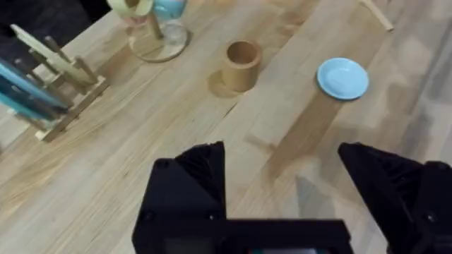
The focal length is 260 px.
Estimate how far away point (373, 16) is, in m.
0.477
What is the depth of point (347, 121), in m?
0.386
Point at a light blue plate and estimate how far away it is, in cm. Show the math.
Pixel: (342, 77)
Opposite edges: (317, 79), (368, 79)
Size in the image = 368 - 317 = 51 px
Physical size ≈ 8.0 cm
Distance from the camera = focal length * physical size / size in the image = 260 * 8.0 / 51 = 40.8 cm
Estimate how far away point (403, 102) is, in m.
0.399
